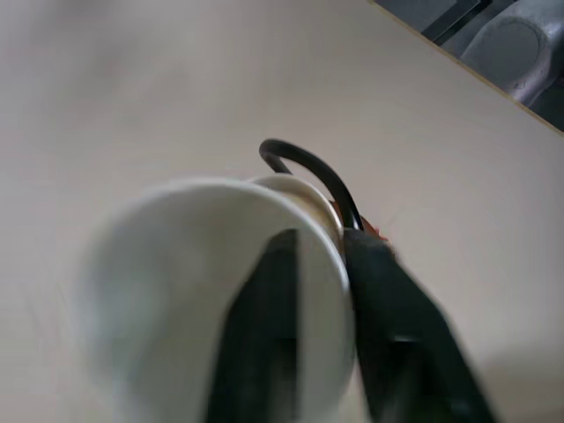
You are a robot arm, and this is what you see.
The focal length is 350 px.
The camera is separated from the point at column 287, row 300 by 6.6 cm.
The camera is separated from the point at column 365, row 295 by 6.9 cm.
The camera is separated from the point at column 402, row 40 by 26.7 cm.
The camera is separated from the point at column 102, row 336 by 9.5 cm.
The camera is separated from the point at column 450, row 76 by 25.1 cm.
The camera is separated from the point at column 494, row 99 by 24.0 cm.
